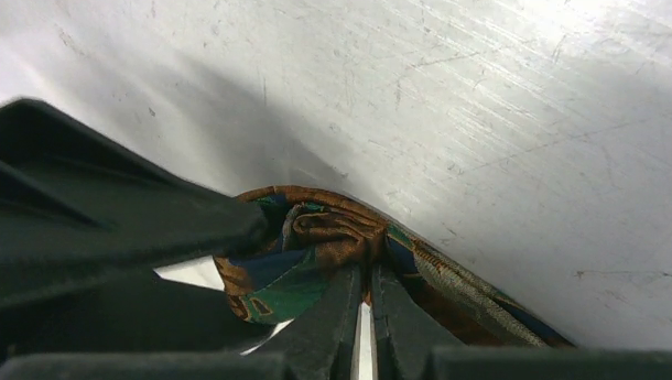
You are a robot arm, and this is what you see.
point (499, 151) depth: 10.0 centimetres
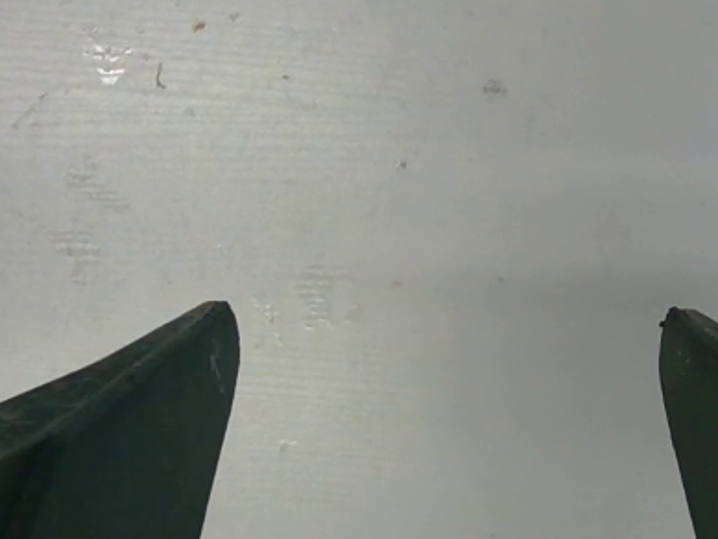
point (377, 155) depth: 35.7 centimetres
